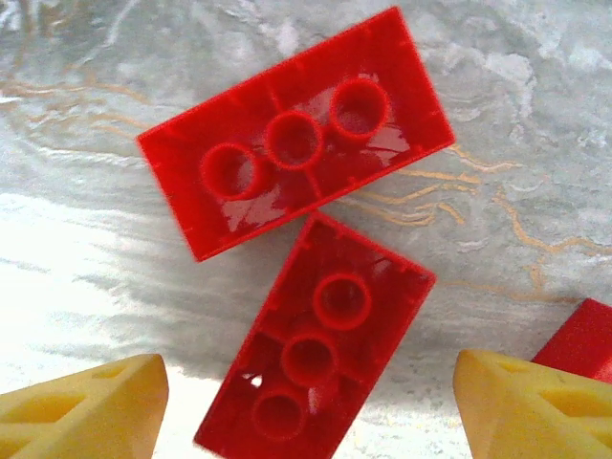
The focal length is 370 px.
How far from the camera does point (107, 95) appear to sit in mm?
105

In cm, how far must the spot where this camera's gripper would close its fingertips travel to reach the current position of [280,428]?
1.5

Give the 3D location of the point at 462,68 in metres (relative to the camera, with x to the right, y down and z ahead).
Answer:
(0.042, -0.044, 0.100)

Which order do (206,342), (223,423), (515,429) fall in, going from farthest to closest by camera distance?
(206,342) → (223,423) → (515,429)

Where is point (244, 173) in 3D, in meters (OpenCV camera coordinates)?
(-0.018, -0.016, 0.104)

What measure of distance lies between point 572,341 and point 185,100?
0.124 m

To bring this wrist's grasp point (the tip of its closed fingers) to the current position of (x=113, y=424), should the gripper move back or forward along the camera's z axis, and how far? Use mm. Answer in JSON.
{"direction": "back", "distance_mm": 23}

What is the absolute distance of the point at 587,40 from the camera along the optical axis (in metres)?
0.098

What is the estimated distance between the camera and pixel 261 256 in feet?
0.354

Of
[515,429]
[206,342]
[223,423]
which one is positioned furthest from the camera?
[206,342]

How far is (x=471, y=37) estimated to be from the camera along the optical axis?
99 millimetres

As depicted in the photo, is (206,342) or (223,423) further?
(206,342)

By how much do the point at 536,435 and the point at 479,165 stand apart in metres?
0.066

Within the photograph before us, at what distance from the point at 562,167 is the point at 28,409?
0.136m

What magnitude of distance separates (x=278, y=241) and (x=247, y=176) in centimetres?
2.0

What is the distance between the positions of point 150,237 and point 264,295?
3.7cm

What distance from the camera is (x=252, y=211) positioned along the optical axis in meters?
0.105

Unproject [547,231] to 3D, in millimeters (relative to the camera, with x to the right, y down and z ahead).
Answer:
(67, 1, 103)

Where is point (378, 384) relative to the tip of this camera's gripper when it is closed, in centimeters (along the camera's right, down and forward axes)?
(2.0, 1.0, 1.7)

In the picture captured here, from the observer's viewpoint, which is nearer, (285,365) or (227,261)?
(285,365)

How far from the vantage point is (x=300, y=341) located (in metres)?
0.094

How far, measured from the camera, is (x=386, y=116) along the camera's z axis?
3.28 inches

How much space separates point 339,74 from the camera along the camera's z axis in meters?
0.097

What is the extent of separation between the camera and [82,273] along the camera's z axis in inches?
4.36

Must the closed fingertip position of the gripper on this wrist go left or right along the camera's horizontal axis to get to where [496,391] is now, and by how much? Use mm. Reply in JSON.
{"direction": "right", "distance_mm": 37}

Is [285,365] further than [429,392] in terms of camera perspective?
No

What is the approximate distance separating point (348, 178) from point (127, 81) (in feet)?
0.223
